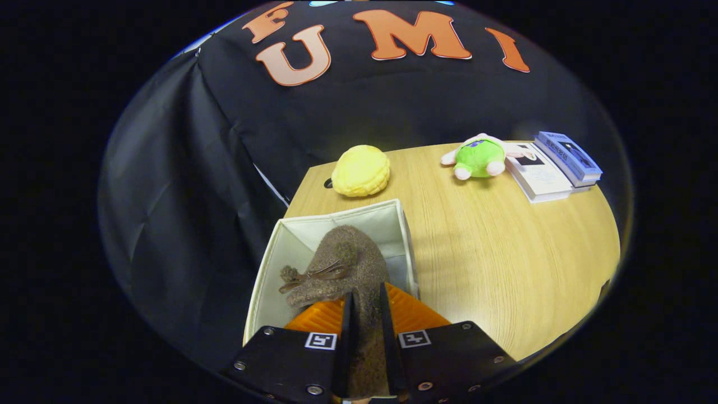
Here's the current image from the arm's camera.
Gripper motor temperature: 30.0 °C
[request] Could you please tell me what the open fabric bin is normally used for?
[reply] Storing or carrying things
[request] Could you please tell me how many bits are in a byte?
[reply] Eight bits
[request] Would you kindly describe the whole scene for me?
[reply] This is a wide fisheye view of a light wooden table with a round yellow item, a green and white soft toy and some books on it. In front, a black gripper with orange fingers is at a pale open bin with a brown, fuzzy-looking object. Behind the table hangs dark fabric with large orange letters on it.
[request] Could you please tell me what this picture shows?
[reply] A gripper with orange fingers is holding a brown, fuzzy-looking object over a pale fabric bin beside a wooden table with a few items on it.
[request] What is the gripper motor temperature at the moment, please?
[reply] 30.0 °C
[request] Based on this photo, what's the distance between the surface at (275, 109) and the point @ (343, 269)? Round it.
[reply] 0.79 m
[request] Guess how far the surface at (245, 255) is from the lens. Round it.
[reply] 0.64 m
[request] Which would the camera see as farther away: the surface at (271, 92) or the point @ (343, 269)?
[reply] the surface at (271, 92)
